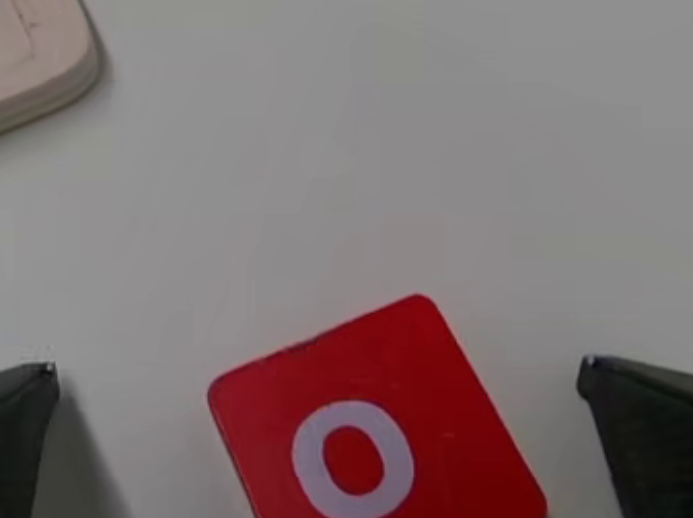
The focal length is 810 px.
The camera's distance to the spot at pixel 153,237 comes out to 113 millimetres.
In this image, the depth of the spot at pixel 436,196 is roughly 120 millimetres.
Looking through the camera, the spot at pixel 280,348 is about 107 millimetres away.
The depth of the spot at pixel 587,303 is 114 millimetres.
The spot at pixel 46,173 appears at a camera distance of 115 millimetres.
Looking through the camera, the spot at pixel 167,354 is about 105 millimetres away.
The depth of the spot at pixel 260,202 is 117 millimetres.
